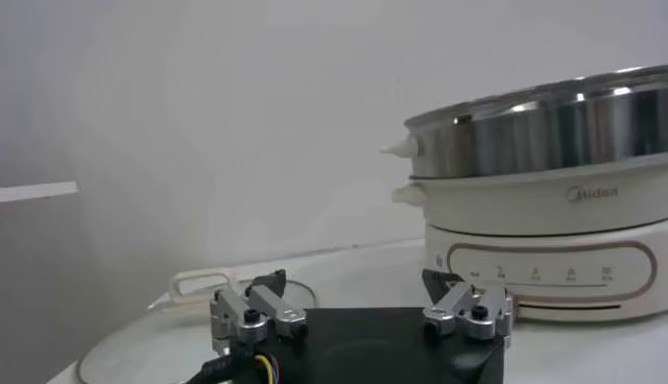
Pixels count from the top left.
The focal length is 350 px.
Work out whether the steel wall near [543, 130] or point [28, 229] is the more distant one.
point [28, 229]
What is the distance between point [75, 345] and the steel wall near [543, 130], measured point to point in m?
0.970
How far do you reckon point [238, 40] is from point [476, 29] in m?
0.475
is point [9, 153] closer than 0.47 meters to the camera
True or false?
false
